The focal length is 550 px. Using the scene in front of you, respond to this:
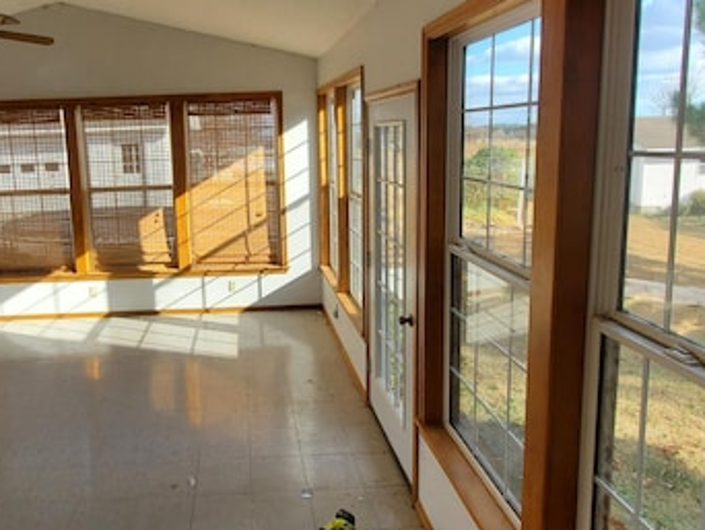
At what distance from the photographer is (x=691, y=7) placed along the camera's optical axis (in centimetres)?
115

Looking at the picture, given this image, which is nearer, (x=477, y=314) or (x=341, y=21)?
(x=477, y=314)

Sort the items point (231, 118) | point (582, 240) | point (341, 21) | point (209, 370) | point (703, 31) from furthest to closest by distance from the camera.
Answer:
point (231, 118)
point (209, 370)
point (341, 21)
point (582, 240)
point (703, 31)

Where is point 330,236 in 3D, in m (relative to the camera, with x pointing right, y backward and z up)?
(-0.25, -5.24, 0.29)

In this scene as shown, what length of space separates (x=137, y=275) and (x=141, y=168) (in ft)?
3.52

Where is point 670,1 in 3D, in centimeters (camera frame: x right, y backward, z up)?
(63, -121, 54)

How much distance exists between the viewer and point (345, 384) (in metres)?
4.07

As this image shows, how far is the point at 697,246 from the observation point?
120 cm

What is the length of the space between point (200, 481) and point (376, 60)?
245 centimetres

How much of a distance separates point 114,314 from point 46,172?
1.57m

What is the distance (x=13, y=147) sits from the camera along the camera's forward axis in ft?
15.7

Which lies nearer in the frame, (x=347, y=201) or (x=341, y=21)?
(x=341, y=21)

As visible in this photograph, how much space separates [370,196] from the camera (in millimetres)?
3399

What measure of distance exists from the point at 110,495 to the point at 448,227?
6.98 feet

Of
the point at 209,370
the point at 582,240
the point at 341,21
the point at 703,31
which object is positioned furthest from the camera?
the point at 209,370

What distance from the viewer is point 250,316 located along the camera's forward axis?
542 cm

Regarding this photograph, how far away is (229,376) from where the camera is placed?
4135 mm

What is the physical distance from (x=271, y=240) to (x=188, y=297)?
1.02m

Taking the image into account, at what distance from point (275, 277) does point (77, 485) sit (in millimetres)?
2993

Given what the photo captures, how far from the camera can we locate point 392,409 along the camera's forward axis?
10.5 ft

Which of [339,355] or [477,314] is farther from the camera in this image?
[339,355]

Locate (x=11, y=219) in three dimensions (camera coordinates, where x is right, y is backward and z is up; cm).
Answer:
(-341, -496, 44)

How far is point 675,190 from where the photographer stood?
1.24 metres
